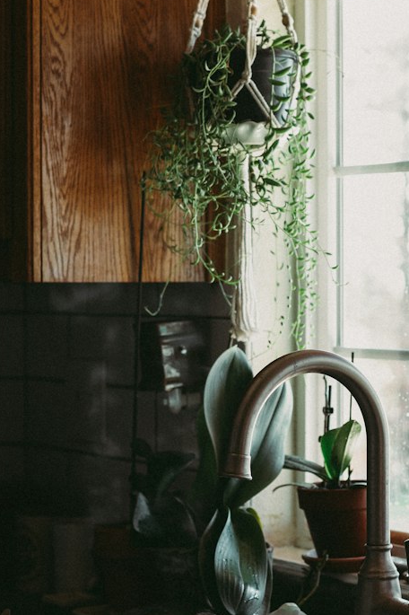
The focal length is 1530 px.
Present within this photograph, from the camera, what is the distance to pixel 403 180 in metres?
2.37

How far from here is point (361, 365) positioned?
96.3 inches

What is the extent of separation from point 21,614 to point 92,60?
35.8 inches

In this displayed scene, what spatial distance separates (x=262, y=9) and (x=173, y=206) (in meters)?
0.36

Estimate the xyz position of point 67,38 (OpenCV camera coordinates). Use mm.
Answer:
(-216, -424, 2403)

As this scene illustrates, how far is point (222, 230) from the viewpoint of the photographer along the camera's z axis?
2446mm

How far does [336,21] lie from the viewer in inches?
98.9

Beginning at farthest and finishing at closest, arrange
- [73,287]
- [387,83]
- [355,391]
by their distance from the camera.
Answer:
[73,287] → [387,83] → [355,391]

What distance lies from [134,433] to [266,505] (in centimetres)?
25

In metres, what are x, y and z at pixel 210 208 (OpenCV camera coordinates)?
(0.01, -0.16, 2.52)

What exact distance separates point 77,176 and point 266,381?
2.28 feet

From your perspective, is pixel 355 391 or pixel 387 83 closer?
pixel 355 391

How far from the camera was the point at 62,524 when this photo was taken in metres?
2.75

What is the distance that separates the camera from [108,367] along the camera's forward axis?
288cm

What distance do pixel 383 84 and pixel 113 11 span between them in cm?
45

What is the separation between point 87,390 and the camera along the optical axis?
2.94 metres

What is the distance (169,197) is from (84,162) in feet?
0.52

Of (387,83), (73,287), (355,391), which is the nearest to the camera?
(355,391)

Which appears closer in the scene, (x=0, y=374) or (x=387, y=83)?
(x=387, y=83)

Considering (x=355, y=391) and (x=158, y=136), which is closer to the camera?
(x=355, y=391)

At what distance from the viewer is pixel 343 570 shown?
226cm

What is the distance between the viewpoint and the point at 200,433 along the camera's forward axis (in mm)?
2291

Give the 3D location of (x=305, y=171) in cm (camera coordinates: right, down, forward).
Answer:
(16, -22, 248)
